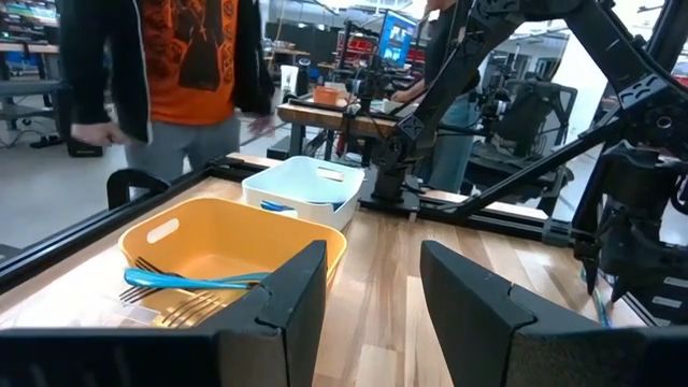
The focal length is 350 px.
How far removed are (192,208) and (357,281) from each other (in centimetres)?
22.7

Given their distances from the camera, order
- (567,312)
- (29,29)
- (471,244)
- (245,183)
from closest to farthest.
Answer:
(567,312)
(245,183)
(471,244)
(29,29)

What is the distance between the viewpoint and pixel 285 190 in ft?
1.989

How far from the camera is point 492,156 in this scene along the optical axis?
2.178 m

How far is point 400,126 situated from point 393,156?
0.056m

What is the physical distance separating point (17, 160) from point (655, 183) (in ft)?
12.294

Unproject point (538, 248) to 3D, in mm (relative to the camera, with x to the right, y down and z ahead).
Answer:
(343, 94, 619)

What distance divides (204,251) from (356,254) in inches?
8.28

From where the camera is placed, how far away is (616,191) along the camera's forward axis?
433 millimetres

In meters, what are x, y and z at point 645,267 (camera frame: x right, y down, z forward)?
(0.347, 0.082, 0.399)

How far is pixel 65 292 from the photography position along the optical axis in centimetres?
36.1

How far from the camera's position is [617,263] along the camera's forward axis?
41.1 centimetres

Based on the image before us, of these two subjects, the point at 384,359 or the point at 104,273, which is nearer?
the point at 384,359

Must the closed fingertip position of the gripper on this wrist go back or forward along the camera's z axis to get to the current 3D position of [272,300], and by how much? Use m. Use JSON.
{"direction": "back", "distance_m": 0.043}

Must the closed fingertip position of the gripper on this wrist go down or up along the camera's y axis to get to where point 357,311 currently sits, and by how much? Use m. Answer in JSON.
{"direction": "down", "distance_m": 0.114}

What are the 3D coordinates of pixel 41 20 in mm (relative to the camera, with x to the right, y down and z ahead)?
(-2820, -1622, 3196)

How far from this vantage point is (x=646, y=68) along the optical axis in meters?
0.401

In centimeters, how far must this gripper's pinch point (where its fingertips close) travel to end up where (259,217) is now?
33.8

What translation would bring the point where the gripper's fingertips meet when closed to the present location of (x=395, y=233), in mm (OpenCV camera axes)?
(74, 45, 490)

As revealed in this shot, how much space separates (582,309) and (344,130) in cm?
138.3

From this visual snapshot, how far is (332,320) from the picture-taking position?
0.384 meters

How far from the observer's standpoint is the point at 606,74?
42.7cm

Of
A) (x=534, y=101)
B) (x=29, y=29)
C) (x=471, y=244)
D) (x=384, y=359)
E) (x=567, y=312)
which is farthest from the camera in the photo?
(x=29, y=29)

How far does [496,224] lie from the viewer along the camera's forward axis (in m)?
0.655

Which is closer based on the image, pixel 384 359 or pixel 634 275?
pixel 384 359

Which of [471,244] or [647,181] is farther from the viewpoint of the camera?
[471,244]

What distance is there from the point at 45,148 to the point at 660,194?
4.001 metres
